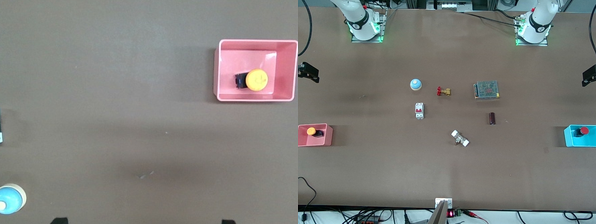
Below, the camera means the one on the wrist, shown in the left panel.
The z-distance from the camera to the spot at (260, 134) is 55 cm.
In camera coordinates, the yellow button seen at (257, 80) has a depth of 45 cm.
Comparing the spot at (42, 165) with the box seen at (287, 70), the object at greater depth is the spot at (42, 165).
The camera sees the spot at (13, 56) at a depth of 55 cm.
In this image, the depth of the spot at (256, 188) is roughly 56 cm.
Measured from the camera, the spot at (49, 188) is 58 cm away.
